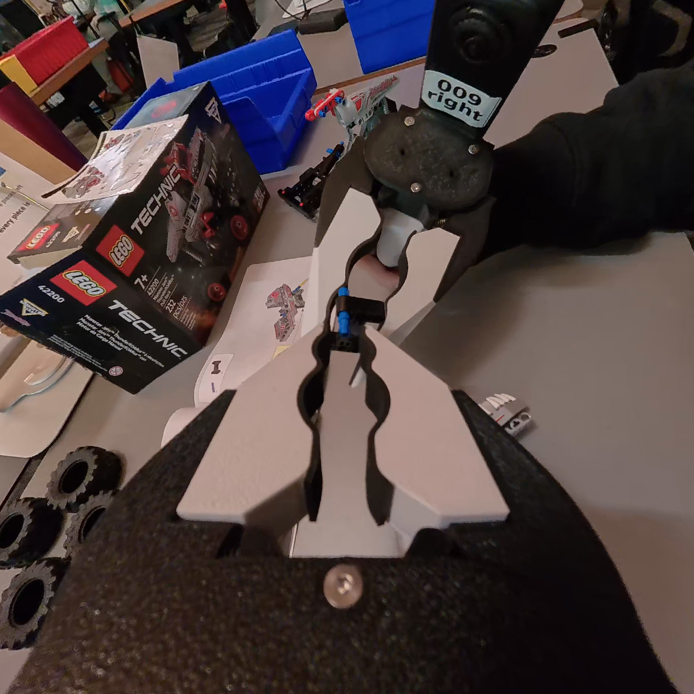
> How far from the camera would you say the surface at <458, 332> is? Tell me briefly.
The distance from the camera to the surface at <458, 332> is 275 mm.
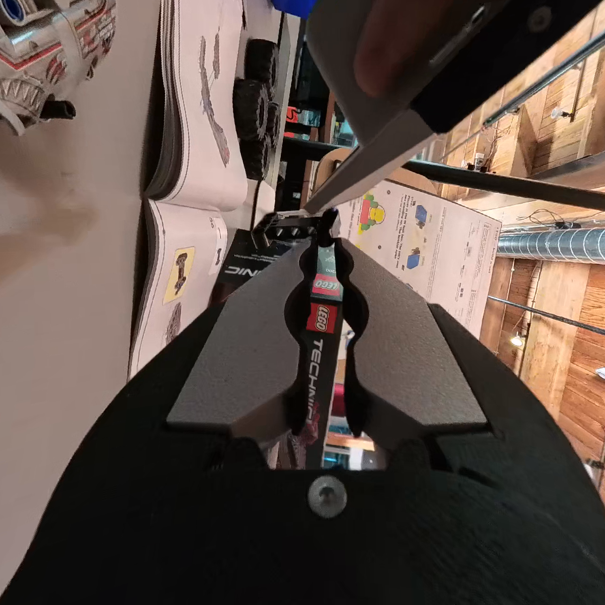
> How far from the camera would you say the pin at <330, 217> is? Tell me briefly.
The distance from the camera to the pin at <330, 217> is 144 mm.
